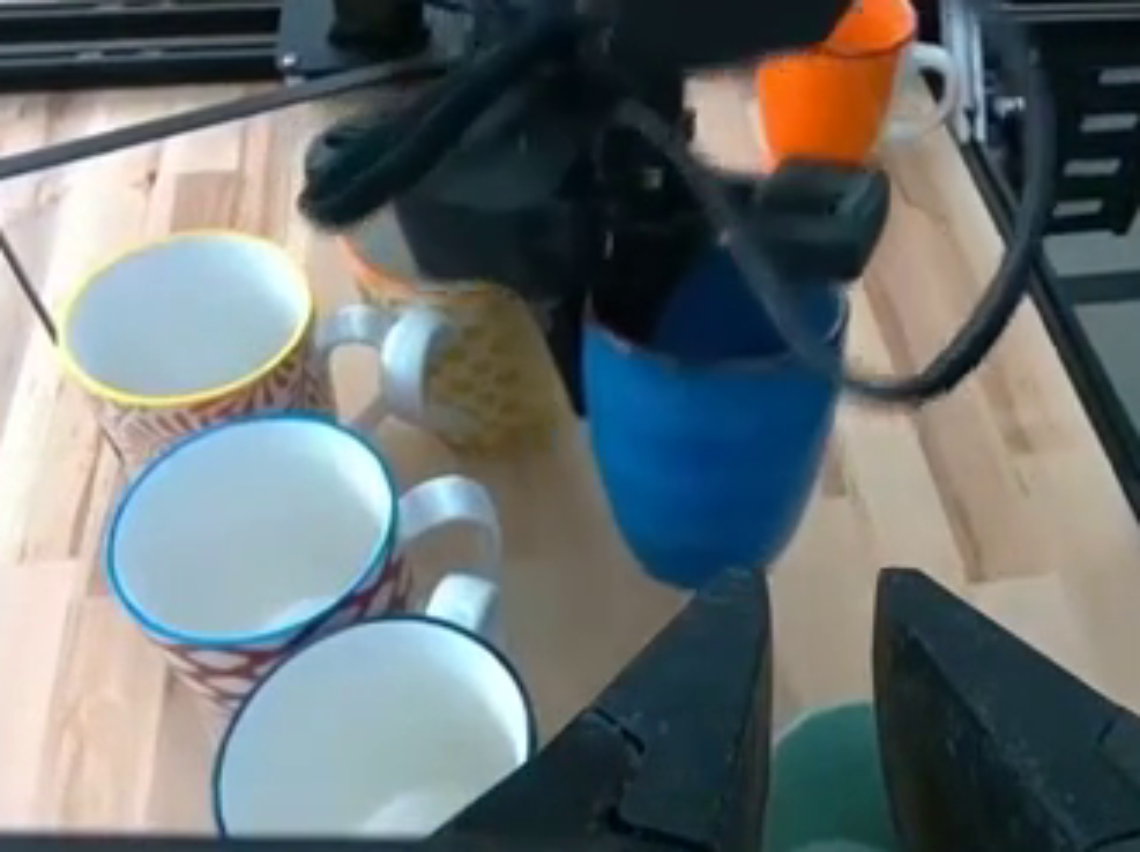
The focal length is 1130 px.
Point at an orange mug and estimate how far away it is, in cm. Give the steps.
Pixel: (829, 88)
Edges: (769, 155), (913, 41)
Size in the image = √((913 − 769)² + (155 − 41)²) = 184 px
Real size ≈ 11.0 cm
Distance = focal length × real size / size in the image = 1130 × 11.0 / 184 = 67.6 cm
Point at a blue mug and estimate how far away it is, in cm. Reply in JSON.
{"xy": [705, 400], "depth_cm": 34.0}
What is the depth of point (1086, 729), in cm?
7.2
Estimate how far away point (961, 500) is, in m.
0.553
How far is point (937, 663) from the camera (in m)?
0.083
